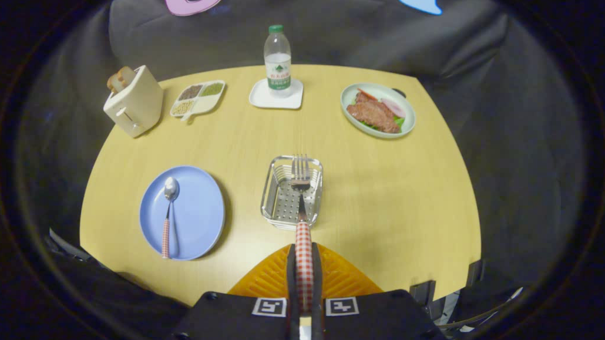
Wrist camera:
Prompt: Of pixel (x=444, y=123) and pixel (x=203, y=154), which is a longer way from the camera?
Response: pixel (x=444, y=123)

Prompt: Pixel (x=174, y=249): less than 500 millimetres from camera?
Response: yes

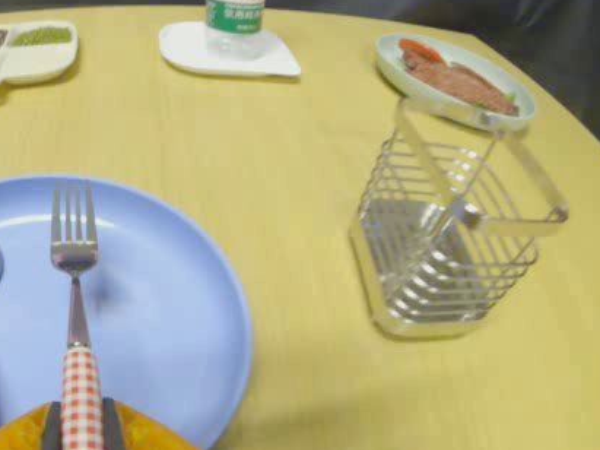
Prompt: Of the plate at pixel (x=167, y=319) and pixel (x=164, y=104), which is a longer way from the camera?
Response: pixel (x=164, y=104)

Prompt: Pixel (x=16, y=290): less than 120 millimetres from camera?
Response: no

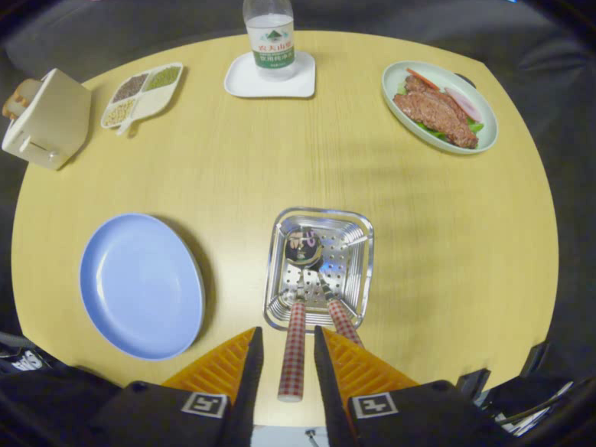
Prompt: Of pixel (x=194, y=150) and pixel (x=376, y=306), which is a longer way from the camera?
Response: pixel (x=194, y=150)

Prompt: The blue round plate at pixel (x=140, y=285): less than 200 millimetres from camera?
Response: no

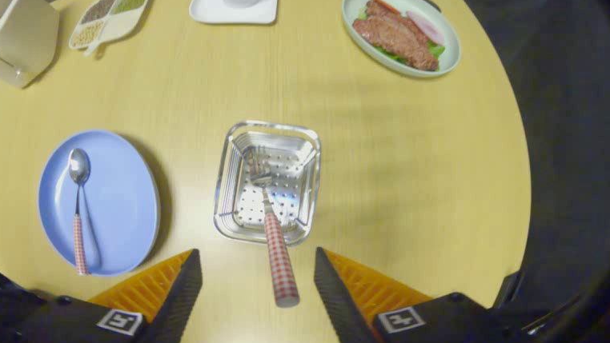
Prompt: Of the blue plate at pixel (x=126, y=198) and pixel (x=463, y=44), which is a longer way from the camera?
Response: pixel (x=463, y=44)

Prompt: The yellow round table at pixel (x=403, y=174): less than 530 millimetres from camera?
Response: yes

